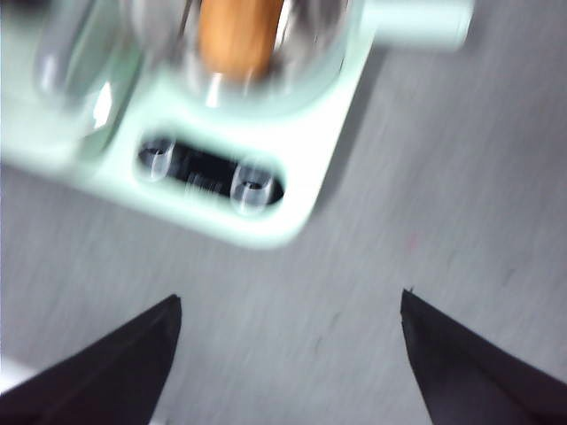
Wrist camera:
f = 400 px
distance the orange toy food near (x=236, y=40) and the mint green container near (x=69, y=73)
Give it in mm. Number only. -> 130
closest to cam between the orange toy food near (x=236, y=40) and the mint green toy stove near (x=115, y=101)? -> orange toy food
